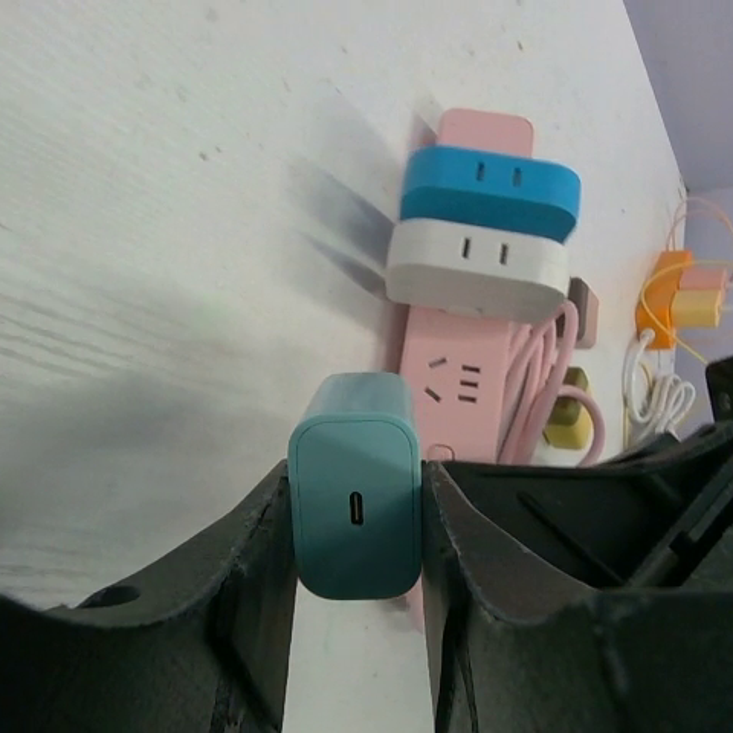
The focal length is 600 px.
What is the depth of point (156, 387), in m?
0.172
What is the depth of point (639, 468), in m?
0.224
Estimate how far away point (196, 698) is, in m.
0.066
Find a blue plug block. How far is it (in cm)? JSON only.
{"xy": [452, 184], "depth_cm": 20.2}
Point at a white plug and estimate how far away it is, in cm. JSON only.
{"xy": [455, 268], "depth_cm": 20.2}
